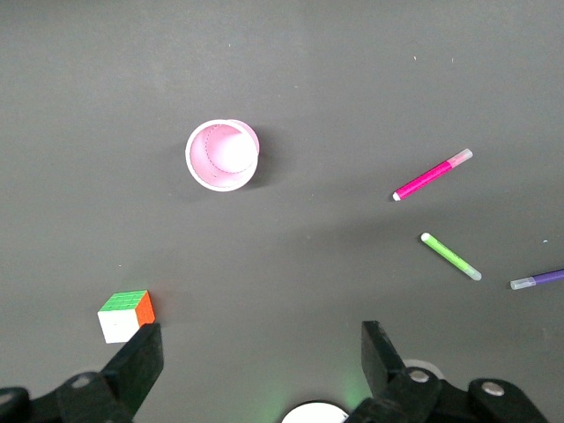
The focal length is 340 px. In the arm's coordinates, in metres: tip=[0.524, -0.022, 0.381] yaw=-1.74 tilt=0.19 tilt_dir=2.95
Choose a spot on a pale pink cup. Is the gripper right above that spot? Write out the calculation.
Pale pink cup: at (222, 147)
Going straight down, the gripper lands at: (279, 186)
Gap right in the image ≈ -0.084 m
Gap up in the image ≈ 0.063 m
Image right, in the arm's axes = (cos(yaw), sin(yaw)) = (cos(-1.74), sin(-1.74)) = (-0.168, -0.986)
Image up, in the arm's axes = (-sin(yaw), cos(yaw)) = (0.986, -0.168)
Move = gap right · image right + gap up · image up = -0.084 · (-0.168, -0.986) + 0.063 · (0.986, -0.168) = (0.076, 0.072) m
Target = tip + move = (0.524, -0.022) + (0.076, 0.072) = (0.600, 0.050) m
Length of the move = √(0.076² + 0.072²) = 0.105 m
Lined up (within 0.02 m)? 0.105 ≥ 0.02, so no
